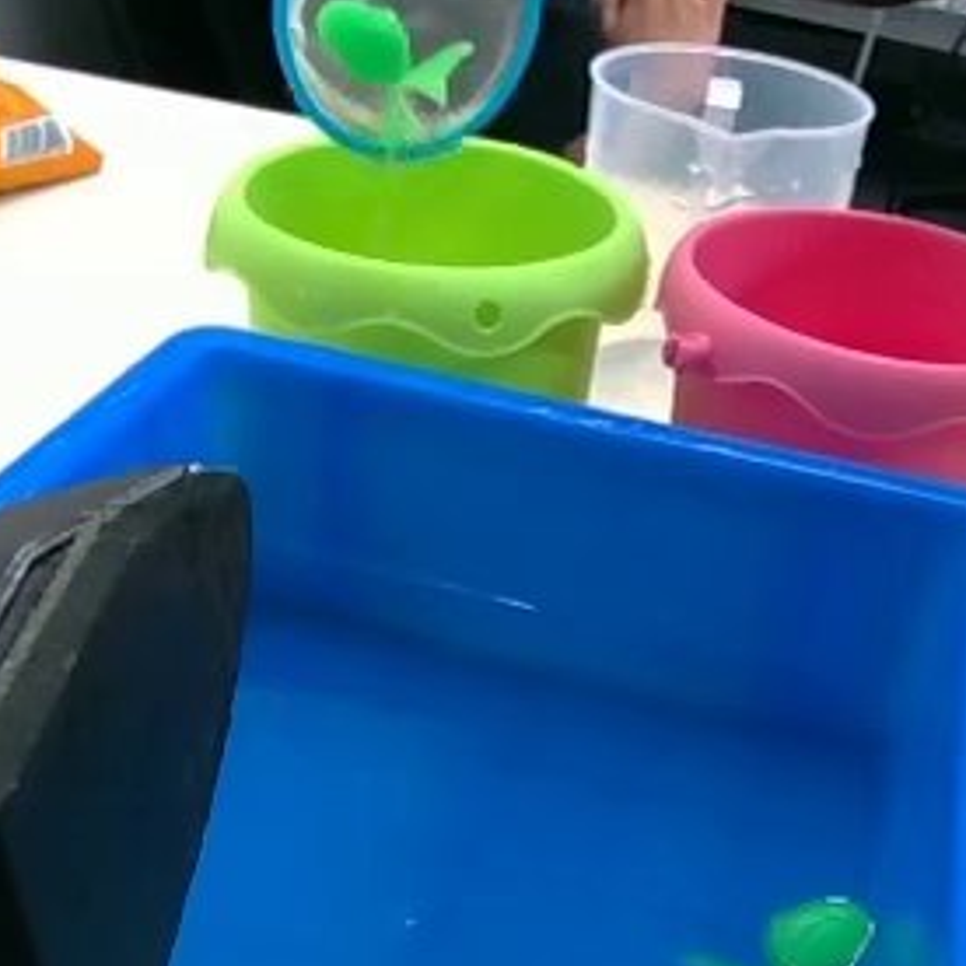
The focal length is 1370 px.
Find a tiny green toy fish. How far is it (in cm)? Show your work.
Location: (372, 43)
Edges: (331, 51), (450, 102)
Size in the image = √((450 - 331)² + (102 - 51)²) = 129 px
Actual size ≈ 3.3 cm
Distance = focal length · actual size / size in the image = 1370 · 3.3 / 129 = 35.0 cm
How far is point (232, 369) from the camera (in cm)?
31.3
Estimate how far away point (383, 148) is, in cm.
36.9
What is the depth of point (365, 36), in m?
0.353
